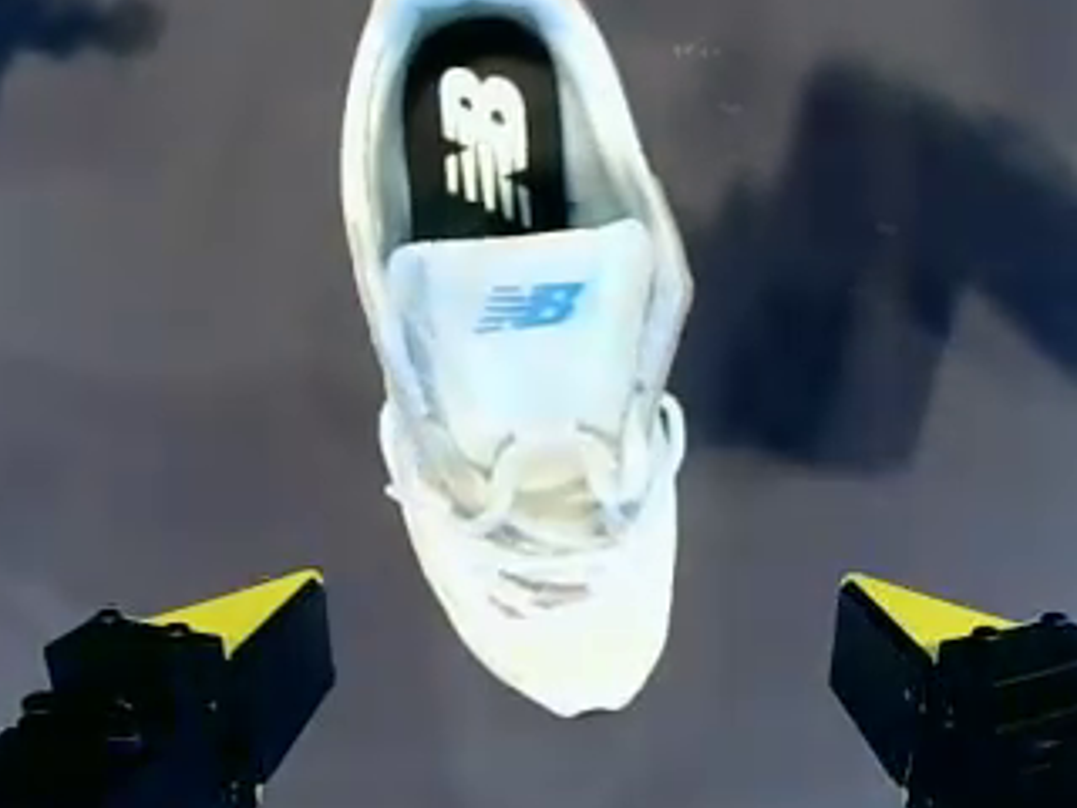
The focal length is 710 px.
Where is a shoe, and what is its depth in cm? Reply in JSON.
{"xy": [513, 378], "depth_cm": 18.5}
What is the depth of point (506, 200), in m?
0.247
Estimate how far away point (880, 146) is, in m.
0.300
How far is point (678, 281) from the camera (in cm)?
18.1
